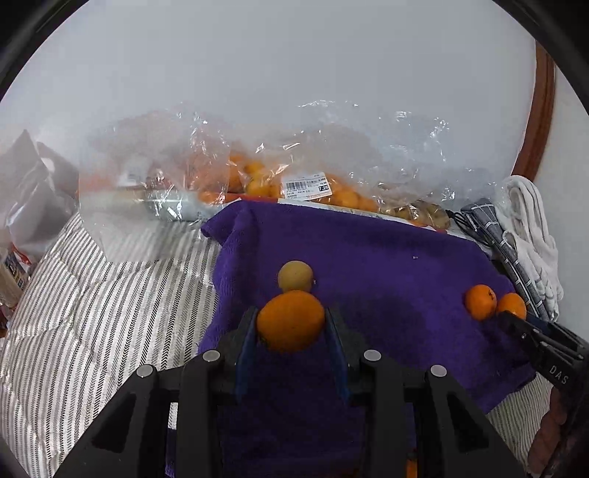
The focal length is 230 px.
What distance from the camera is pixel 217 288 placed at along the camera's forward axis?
0.480 ft

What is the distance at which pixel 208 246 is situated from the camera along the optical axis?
0.20m

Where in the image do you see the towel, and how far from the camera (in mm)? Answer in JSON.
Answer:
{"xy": [387, 264], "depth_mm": 225}

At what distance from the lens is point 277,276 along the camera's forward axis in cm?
18.2

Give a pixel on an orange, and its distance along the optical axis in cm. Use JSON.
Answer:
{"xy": [291, 321], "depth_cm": 10.2}

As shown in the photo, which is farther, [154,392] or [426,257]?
[426,257]

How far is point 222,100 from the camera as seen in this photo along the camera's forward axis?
26.1 centimetres

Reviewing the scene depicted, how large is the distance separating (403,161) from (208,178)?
0.27 metres

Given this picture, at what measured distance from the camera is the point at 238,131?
27.5 centimetres

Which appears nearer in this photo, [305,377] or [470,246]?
[305,377]

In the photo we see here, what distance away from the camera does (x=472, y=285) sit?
0.22 metres

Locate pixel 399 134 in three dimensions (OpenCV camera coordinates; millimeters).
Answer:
(160, -177, 271)

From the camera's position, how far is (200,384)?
0.06 m

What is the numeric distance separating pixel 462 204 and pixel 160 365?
47.7 cm

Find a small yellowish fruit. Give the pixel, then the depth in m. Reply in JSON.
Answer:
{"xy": [295, 275], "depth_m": 0.161}

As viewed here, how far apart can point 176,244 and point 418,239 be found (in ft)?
0.87

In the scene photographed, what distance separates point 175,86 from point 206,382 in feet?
1.20

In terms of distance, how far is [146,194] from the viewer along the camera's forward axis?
7.63 inches

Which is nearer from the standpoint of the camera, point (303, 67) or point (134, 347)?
point (134, 347)

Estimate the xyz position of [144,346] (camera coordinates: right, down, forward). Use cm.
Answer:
(-10.1, 6.3, 12.3)
